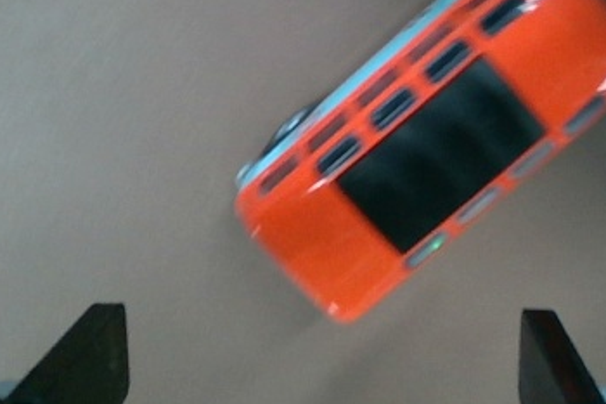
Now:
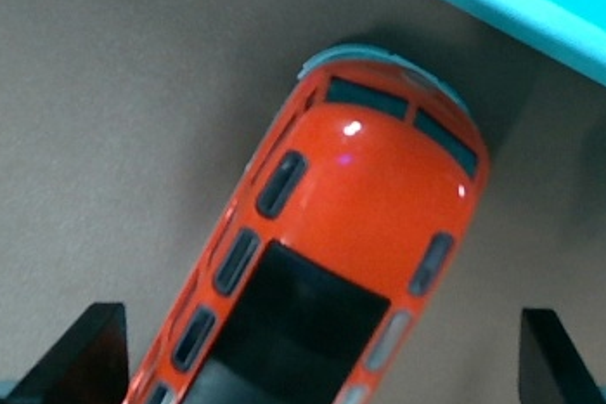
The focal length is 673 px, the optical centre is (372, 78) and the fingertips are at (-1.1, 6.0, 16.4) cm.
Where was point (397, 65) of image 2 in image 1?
out of view
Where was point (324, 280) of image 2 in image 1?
[510, 95]
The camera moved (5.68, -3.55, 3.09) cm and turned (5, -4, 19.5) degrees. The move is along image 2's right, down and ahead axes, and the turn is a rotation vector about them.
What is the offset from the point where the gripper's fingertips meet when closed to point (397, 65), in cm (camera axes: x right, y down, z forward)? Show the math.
In image 1: out of view, so can't triangulate
Depth ≈ 16.1 cm
Right of the camera = (x - centre x) × depth / focal length = (397 - 372) × 16.1 / 673 = 0.6 cm
Down from the camera = (y - centre y) × depth / focal length = (65 - 78) × 16.1 / 673 = -0.3 cm
Offset = (right, down, depth) - fingertips = (0.6, -0.3, 16.1) - (-1.1, 6.0, 16.4) = (1.7, -6.3, -0.3) cm
Is that point where the fingertips would close? no
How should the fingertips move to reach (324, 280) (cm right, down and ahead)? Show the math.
In image 1: (510, 95)
Lens distortion: small
With the camera's turn undone = (510, 95) rotated by (-5, 4, -19.5) degrees = (567, 98)
Disparity in x = 567 - 324 = 243 px
Pixels from centre = 567 - 372 = 195 px
Depth = (focal length × move right - pixels from centre × move ahead) / disparity = (673 × 5.68 - 195 × 3.09) / 243 = (3822.64 - 602.55) / 243 = 3220.09 / 243 = 13.3 cm
Right of the camera = (x - centre x) × depth / focal length = (324 - 372) × 13.3 / 673 = -0.9 cm
Down from the camera = (y - centre y) × depth / focal length = (280 - 78) × 13.3 / 673 = 4.0 cm
Offset = (right, down, depth) - fingertips = (-0.9, 4.0, 13.3) - (-1.1, 6.0, 16.4) = (0.2, -2.0, -3.1) cm
Is that point where the fingertips would close? no
